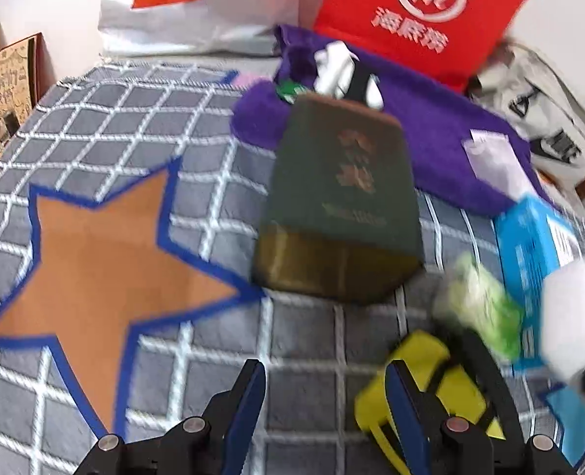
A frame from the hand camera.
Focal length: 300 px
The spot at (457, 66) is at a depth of 322 mm.
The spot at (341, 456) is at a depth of 124 mm.
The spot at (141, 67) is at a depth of 271 mm.
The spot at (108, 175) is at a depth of 190 mm.
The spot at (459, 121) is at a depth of 354 mm.
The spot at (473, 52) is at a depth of 296 mm.
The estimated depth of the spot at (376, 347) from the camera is 164 mm.
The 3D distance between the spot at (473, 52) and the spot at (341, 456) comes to 464 mm.
